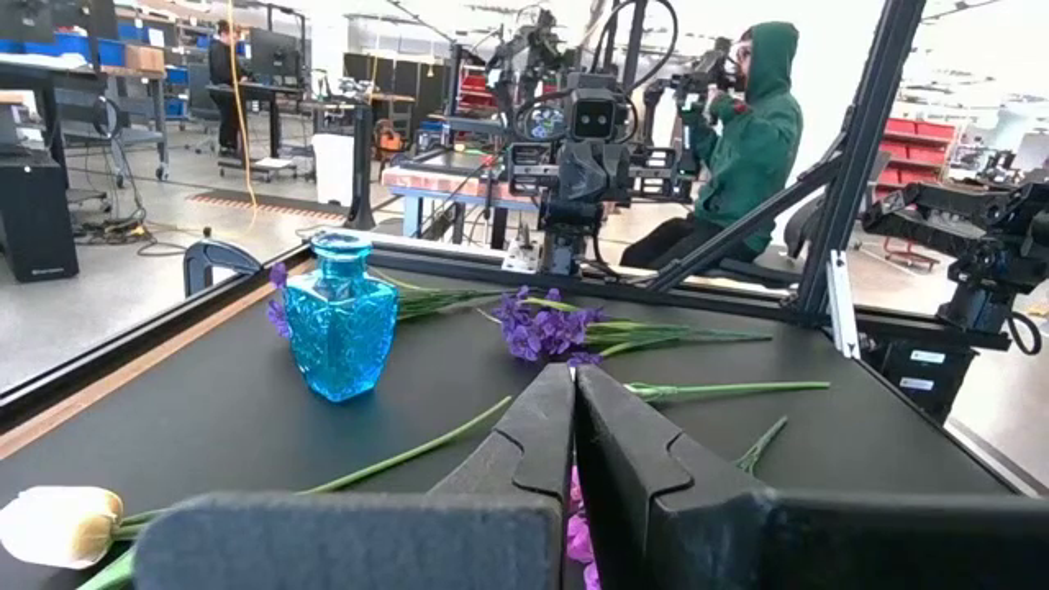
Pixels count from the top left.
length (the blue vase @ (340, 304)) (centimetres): 14.0
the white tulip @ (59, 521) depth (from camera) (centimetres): 26.9
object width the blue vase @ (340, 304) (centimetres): 8.9
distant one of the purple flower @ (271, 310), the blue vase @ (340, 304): purple flower
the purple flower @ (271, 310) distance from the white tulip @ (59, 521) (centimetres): 24.5
